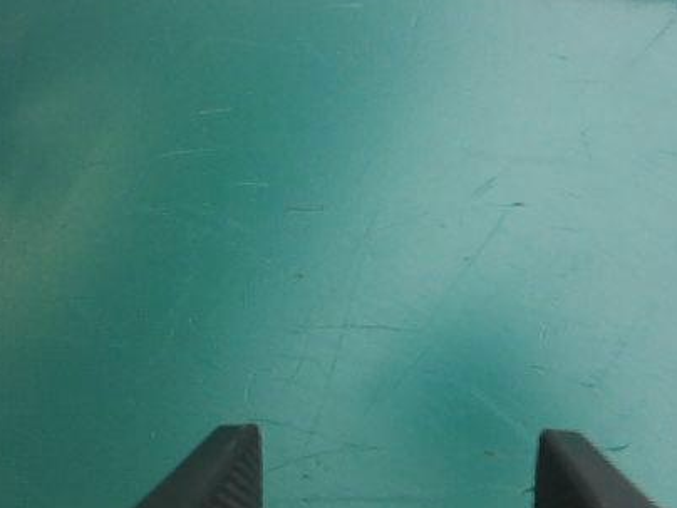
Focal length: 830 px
[request] If I'm looking through this camera, how far away is pixel 491,307? Report lengths in centimeters.
[reply] Maybe 28.5 cm.
[request] Does pixel 671,108 sit beyond the 20 cm mark from the camera?
[reply] Yes.
[request] How far does the camera sit from pixel 258,193? Report lengths in centimeters.
[reply] About 30.7 cm.
